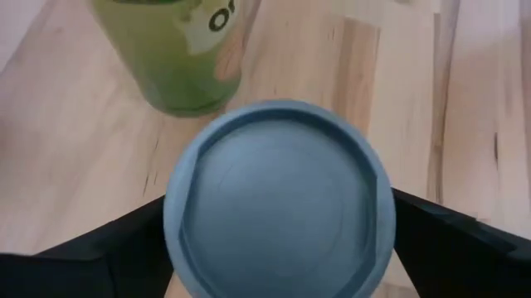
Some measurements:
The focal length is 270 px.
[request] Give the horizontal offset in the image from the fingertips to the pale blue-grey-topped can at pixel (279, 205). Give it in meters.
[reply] left 0.006 m
